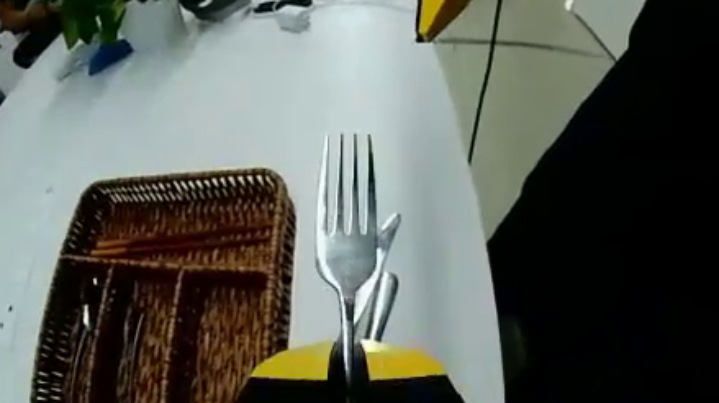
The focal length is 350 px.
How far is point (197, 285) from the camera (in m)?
0.29
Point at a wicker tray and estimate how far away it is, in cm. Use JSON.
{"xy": [205, 289], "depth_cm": 29.5}
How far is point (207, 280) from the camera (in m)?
0.29
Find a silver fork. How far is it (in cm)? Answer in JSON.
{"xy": [346, 235], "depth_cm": 13.5}
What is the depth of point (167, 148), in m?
0.42
